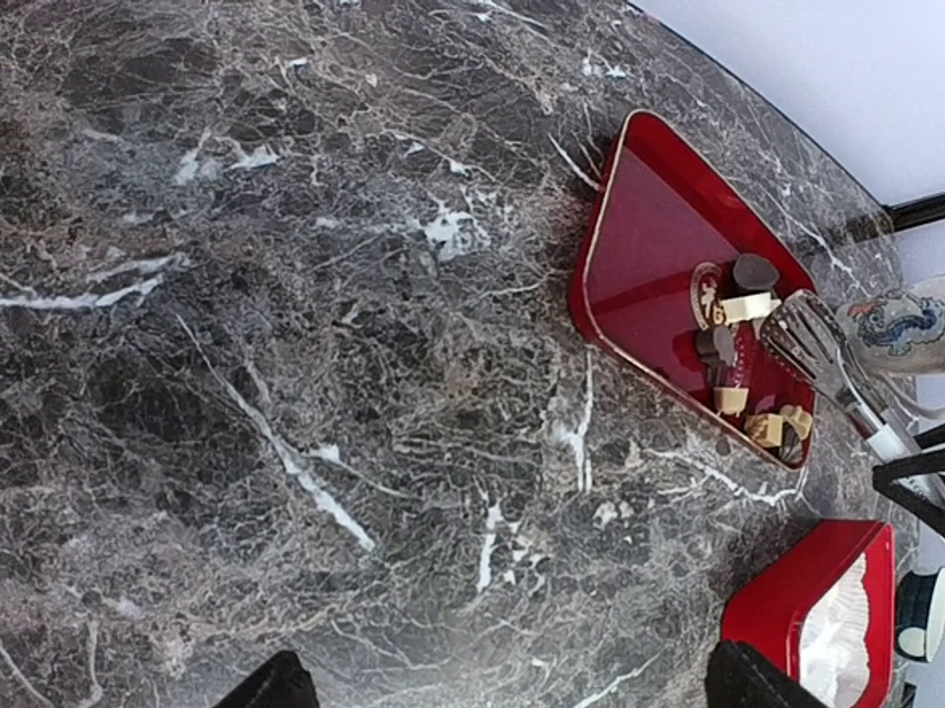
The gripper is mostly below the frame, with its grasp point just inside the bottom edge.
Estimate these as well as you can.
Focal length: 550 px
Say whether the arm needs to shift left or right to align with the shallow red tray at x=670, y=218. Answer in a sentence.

In this image, the shallow red tray at x=670, y=218 sits on the gripper's right.

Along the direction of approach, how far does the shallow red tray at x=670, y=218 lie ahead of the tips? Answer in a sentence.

The along-axis distance from the fingertips to the shallow red tray at x=670, y=218 works out to 284 mm.

